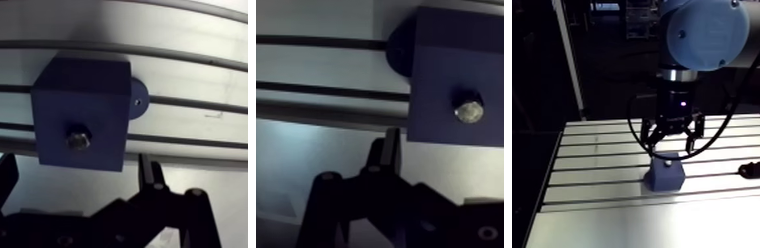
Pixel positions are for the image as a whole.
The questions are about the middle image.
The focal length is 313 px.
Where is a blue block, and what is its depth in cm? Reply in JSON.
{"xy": [468, 77], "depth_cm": 18.6}
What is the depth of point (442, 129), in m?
0.210
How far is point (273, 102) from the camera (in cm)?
28.8
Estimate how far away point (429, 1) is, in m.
0.228
